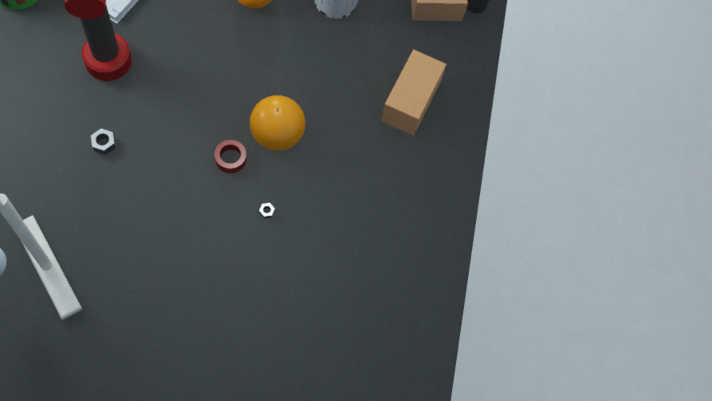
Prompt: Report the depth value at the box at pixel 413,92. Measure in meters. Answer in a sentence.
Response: Its depth is about 1.42 m.

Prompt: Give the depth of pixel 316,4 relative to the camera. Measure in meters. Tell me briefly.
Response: Roughly 1.52 m from the viewpoint.

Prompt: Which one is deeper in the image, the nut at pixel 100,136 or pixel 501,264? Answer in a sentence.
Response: My answer is pixel 501,264.

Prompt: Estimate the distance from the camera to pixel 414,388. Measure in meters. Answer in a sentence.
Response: It's roughly 1.30 m from the lens.

